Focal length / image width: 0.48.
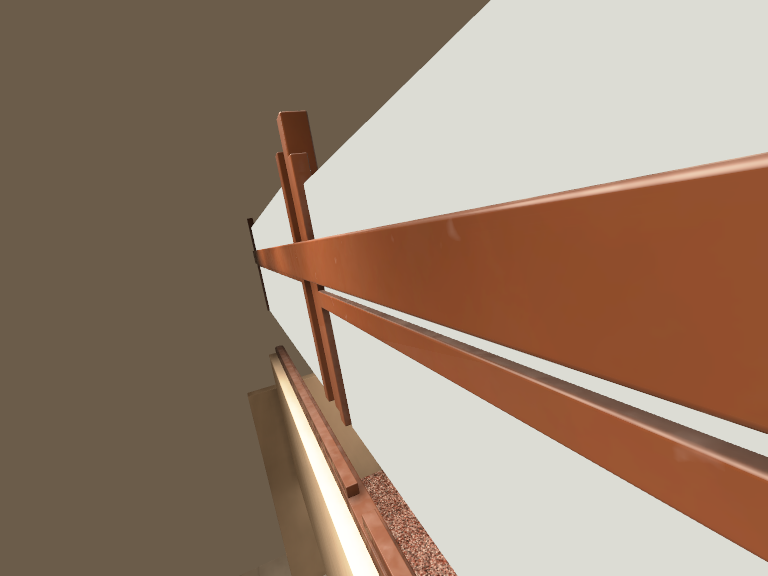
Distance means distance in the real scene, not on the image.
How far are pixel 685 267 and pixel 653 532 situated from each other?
0.455 feet

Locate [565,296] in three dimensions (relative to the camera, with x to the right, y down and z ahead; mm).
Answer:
(89, 4, 184)

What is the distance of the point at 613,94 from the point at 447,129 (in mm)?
125

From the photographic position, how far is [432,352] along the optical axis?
0.34 meters

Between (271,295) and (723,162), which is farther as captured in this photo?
(271,295)

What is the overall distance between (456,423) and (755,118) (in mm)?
300

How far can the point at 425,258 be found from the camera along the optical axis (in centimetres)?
30.8

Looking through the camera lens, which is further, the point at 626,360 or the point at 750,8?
the point at 626,360

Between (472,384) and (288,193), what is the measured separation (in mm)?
724

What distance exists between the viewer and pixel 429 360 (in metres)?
0.35

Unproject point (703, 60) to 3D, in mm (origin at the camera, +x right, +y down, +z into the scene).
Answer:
(107, -76, 126)

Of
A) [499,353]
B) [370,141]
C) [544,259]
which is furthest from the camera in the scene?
[370,141]

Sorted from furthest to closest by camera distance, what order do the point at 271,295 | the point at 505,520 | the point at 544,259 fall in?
the point at 271,295 → the point at 505,520 → the point at 544,259

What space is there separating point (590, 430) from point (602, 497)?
50 millimetres

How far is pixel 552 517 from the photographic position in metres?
0.25

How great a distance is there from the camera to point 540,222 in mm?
188

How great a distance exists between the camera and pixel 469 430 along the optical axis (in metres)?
0.33

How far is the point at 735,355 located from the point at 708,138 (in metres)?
0.07

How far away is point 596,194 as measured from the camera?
0.16 meters

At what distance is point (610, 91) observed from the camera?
0.514 ft

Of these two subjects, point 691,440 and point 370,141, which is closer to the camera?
point 691,440

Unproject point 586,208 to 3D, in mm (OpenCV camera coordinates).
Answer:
(88, -34, 163)

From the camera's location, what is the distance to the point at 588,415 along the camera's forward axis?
7.48 inches
